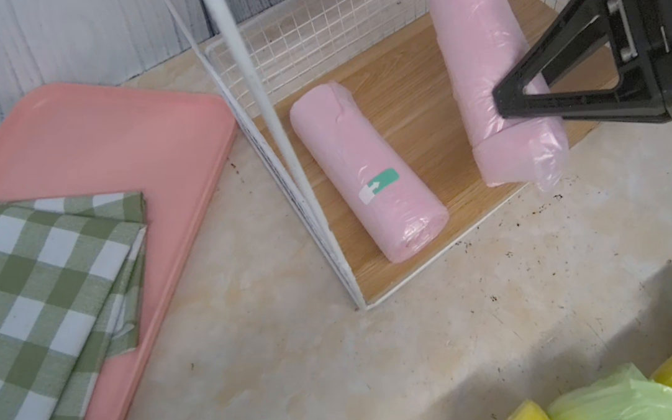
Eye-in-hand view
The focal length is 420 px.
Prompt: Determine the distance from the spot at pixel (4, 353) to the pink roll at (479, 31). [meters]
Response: 0.355 meters.

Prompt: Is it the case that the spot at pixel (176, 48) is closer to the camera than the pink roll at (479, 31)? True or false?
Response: False.

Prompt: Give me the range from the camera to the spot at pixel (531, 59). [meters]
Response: 0.194 meters.

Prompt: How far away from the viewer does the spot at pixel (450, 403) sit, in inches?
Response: 9.9 inches.

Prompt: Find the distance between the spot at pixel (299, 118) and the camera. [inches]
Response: 12.1 inches.

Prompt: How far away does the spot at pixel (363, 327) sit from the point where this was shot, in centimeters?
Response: 28.3 centimeters.

